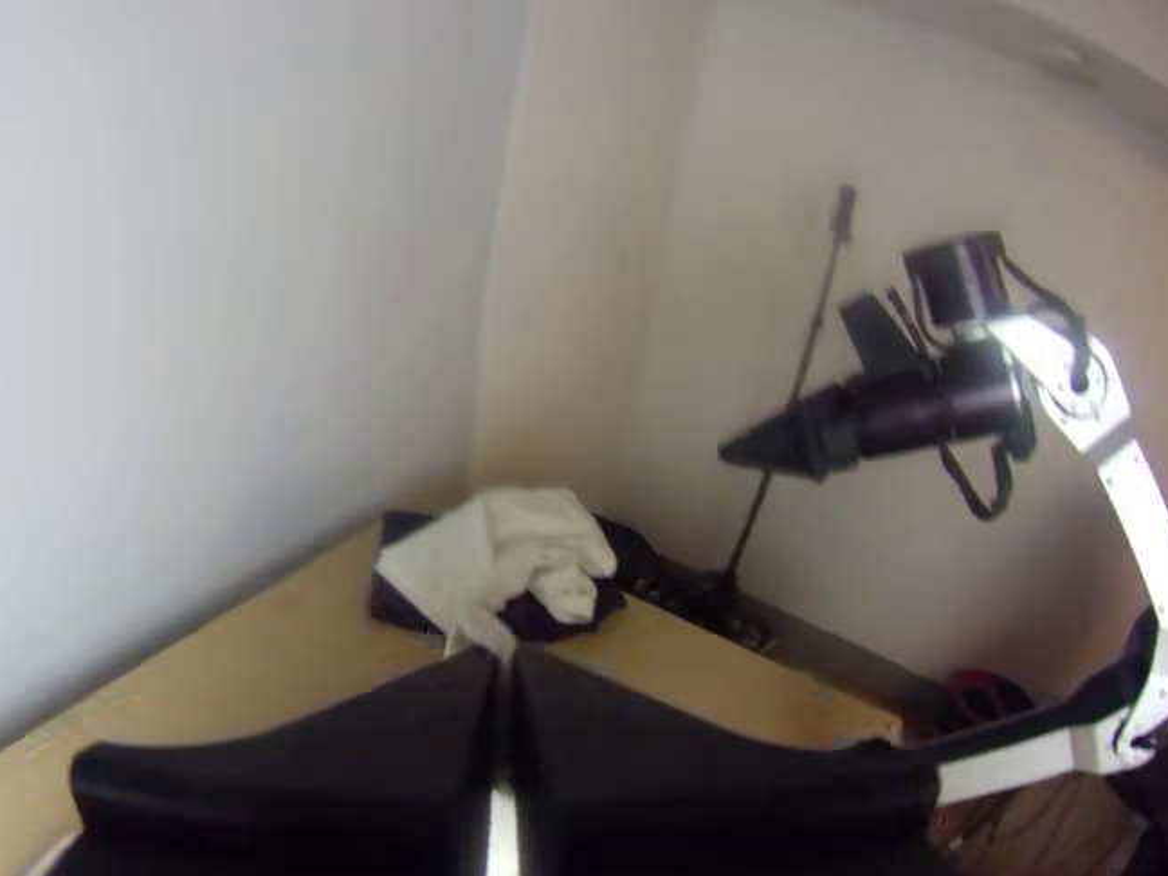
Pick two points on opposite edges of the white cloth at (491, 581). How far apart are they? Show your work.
Real size ≈ 23.1 cm
Endpoints: (428, 617), (596, 522)
Apparent size = √((596 − 428)² + (617 − 522)²) = 193 px
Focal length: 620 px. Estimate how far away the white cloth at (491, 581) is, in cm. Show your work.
Distance = focal length × real size ÷ apparent size = 620 × 23.1 ÷ 193 = 74.2 cm
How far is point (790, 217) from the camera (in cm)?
157.2
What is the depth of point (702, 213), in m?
1.69
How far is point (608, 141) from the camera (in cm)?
124.1
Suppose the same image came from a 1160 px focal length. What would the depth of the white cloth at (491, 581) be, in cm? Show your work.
Distance = focal length × real size ÷ apparent size = 1160 × 23.1 ÷ 193 = 138.8 cm
